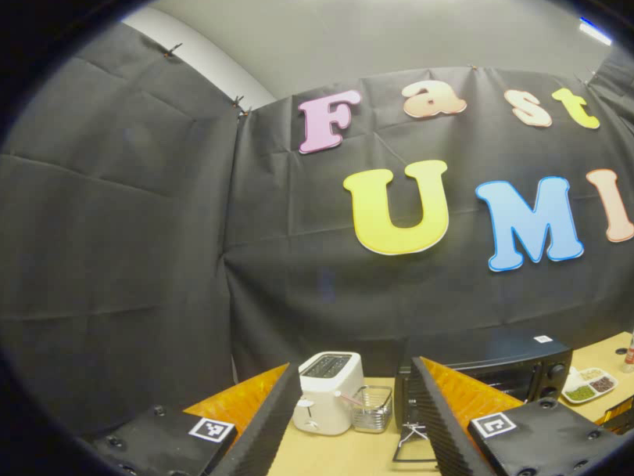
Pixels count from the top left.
Judging by eye, the oven @ (x=496, y=361) is three hundred two millimetres from the camera.
Of the white toaster @ (x=328, y=392) and pixel (x=514, y=289), the shallower in depth is the white toaster @ (x=328, y=392).
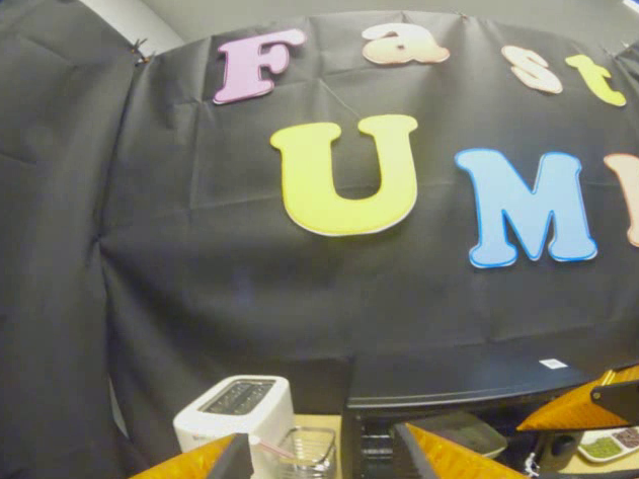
Judging by eye, the toaster @ (x=236, y=419) is three hundred sixty millimetres from the camera.
Of the oven @ (x=444, y=404) and pixel (x=338, y=403), the shallower in depth is the oven @ (x=444, y=404).
